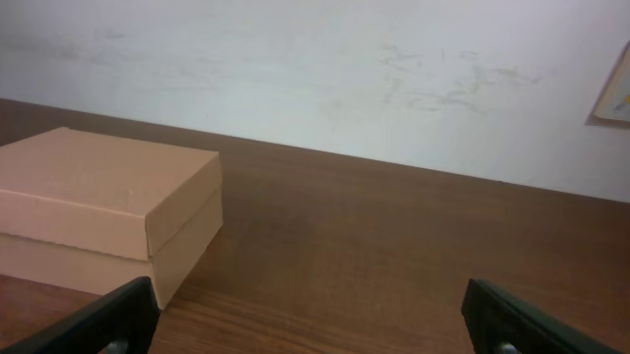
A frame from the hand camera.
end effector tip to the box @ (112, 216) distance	8 inches.
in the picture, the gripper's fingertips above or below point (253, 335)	Above.
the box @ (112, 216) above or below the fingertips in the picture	Above.
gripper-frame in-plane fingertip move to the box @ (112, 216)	6 inches left / 2 inches down.
